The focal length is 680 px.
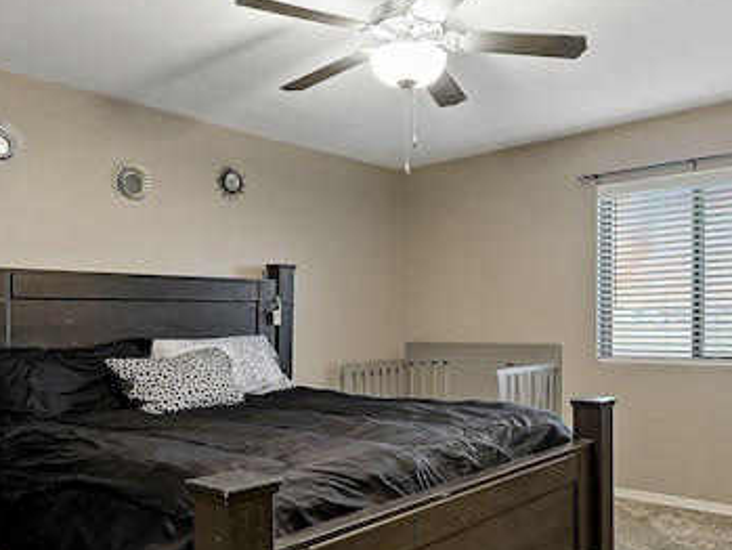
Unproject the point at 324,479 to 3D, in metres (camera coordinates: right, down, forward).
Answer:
(-0.12, 0.57, 1.88)

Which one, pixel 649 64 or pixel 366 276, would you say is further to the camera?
pixel 366 276

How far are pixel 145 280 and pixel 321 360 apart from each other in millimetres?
1526

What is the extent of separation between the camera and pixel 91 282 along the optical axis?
11.6 feet

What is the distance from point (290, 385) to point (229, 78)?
1668mm

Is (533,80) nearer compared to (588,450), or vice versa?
(588,450)

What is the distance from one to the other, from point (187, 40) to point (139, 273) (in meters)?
1.36

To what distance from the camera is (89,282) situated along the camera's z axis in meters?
3.52

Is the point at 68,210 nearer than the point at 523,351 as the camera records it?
Yes

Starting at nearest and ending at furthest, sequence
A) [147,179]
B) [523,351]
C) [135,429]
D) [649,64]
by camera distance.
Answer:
[135,429] → [649,64] → [147,179] → [523,351]

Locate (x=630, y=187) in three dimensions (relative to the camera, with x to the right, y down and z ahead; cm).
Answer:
(165, -54, 428)

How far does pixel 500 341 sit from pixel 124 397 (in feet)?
8.88

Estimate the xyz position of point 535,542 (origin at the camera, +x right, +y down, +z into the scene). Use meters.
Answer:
(0.63, 0.99, 2.46)

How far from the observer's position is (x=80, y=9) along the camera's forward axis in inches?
108

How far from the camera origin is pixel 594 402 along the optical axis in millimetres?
2899

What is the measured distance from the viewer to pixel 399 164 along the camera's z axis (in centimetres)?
539

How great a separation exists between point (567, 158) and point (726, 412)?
73.8 inches

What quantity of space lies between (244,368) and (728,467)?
2.80 meters

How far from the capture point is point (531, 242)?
4.75m

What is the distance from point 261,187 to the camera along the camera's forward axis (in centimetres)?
454

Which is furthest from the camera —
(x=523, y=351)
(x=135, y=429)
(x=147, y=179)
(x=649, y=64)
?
(x=523, y=351)

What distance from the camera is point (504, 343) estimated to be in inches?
191

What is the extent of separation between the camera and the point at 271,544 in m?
1.49
